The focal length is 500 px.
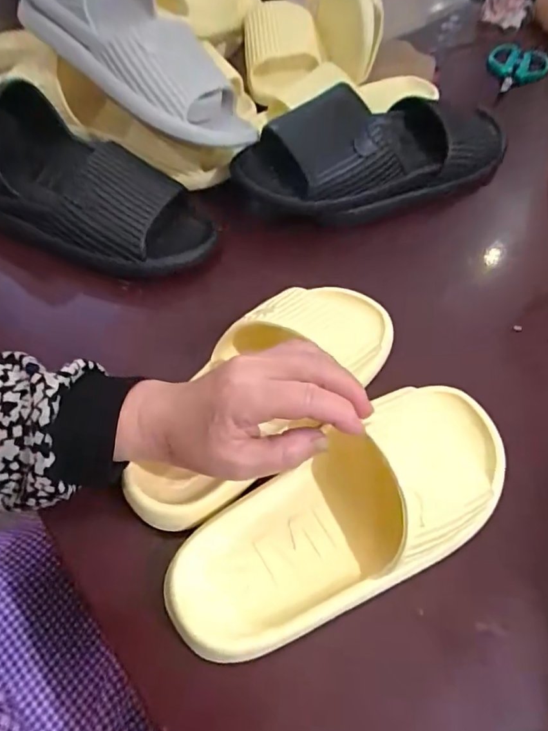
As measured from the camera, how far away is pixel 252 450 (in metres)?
0.287

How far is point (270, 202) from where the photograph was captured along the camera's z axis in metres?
0.511

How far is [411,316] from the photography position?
0.645 metres

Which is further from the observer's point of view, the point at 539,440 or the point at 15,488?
the point at 539,440

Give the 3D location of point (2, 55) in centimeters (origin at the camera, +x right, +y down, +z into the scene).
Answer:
(-34.2, -39.0, 60.0)

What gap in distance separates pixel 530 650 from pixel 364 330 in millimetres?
236

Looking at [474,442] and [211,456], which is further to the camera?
[474,442]

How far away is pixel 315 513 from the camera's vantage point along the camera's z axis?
343 mm

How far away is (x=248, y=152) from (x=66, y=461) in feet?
1.154

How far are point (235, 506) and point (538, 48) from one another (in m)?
0.850

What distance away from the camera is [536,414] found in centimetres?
44.3

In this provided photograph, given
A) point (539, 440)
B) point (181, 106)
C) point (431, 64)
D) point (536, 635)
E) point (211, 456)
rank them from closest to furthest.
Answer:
point (211, 456), point (536, 635), point (539, 440), point (181, 106), point (431, 64)

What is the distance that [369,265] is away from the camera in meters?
0.604

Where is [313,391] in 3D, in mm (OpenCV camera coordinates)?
(22, 14, 283)

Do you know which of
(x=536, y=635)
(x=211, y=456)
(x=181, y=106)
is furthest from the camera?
(x=181, y=106)

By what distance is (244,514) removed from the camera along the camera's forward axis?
1.094 ft

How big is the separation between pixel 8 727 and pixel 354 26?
0.869m

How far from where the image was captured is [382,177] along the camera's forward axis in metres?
0.503

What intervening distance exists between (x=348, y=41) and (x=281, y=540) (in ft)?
2.362

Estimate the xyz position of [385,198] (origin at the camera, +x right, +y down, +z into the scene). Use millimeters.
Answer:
(116, -175, 531)

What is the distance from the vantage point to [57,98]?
1.693ft

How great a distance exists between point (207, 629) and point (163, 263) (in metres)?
0.305

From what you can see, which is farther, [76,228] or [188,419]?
[76,228]
